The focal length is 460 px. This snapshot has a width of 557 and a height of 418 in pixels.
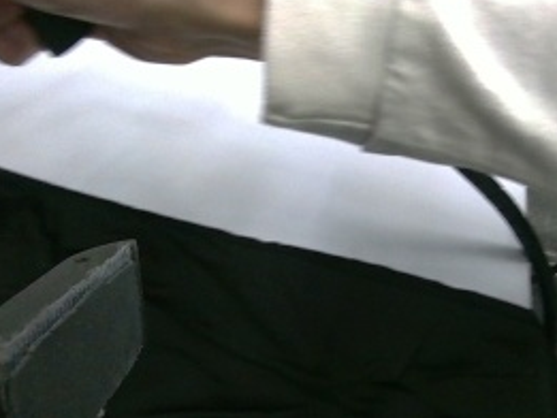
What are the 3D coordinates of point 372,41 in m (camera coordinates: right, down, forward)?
(0.033, -0.058, 0.161)

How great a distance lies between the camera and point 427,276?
0.24 m

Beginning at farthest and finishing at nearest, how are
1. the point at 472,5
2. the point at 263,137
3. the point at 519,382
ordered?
the point at 263,137, the point at 519,382, the point at 472,5

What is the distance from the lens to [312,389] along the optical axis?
0.600 feet

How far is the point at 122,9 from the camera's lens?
170 millimetres

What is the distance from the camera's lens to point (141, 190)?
0.26m

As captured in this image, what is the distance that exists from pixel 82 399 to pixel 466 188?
27.7cm

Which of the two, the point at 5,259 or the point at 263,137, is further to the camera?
the point at 263,137

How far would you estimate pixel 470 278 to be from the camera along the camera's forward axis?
24.0 centimetres

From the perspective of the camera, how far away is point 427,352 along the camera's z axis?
20.0cm

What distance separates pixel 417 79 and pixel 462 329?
0.12 metres

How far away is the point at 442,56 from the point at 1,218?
0.20 metres

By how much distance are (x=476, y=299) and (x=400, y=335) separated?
0.166 ft

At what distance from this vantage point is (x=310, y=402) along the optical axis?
0.18 meters

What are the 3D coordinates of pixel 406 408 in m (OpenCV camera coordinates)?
(0.052, 0.081, 0.180)

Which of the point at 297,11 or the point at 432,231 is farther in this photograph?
the point at 432,231

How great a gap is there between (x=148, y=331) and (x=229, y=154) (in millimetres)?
130

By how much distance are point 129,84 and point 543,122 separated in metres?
0.27

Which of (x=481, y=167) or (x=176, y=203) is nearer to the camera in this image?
(x=481, y=167)

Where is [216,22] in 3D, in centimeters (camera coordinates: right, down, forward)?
(-2.2, -6.7, 17.3)

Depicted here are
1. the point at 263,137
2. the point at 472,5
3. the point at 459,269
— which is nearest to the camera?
the point at 472,5

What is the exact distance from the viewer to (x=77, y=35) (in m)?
0.20

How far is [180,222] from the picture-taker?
9.45 inches
